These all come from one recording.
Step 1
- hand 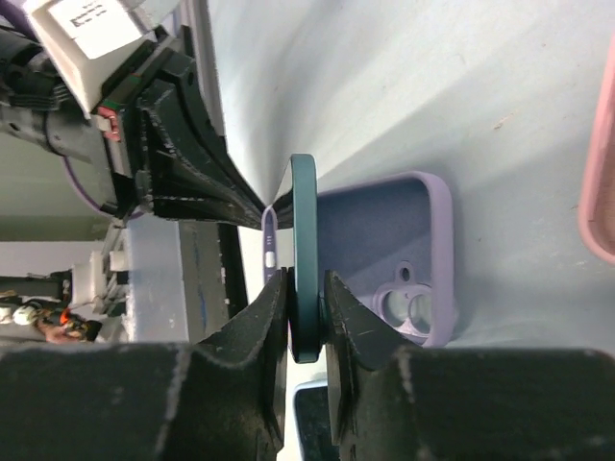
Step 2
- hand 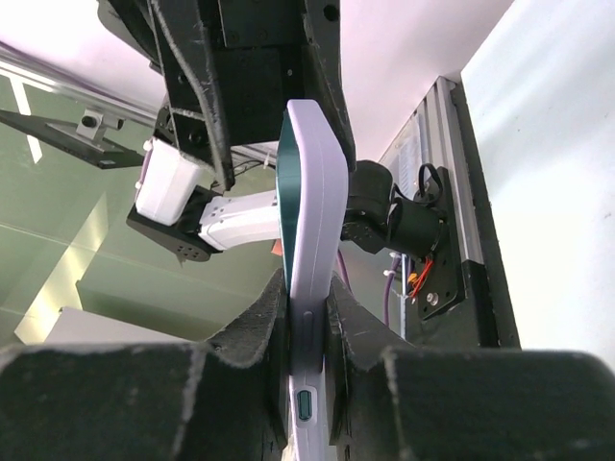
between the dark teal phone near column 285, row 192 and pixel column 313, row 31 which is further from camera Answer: pixel column 313, row 31
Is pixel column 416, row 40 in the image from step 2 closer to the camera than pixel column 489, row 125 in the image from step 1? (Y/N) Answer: N
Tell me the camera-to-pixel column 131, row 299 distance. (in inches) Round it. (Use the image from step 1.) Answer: 30 inches
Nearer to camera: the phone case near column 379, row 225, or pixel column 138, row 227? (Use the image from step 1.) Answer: the phone case near column 379, row 225
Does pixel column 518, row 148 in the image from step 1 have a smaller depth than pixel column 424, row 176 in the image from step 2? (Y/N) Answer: Y
